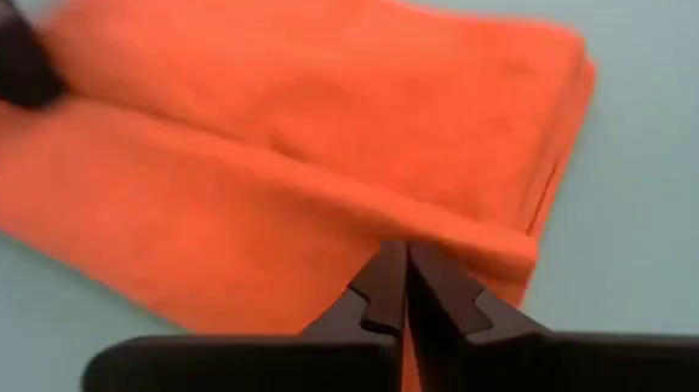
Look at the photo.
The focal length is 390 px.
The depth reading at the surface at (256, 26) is 19.0 cm.
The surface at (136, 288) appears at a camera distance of 14.1 cm.
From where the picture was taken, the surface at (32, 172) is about 16.3 cm away.
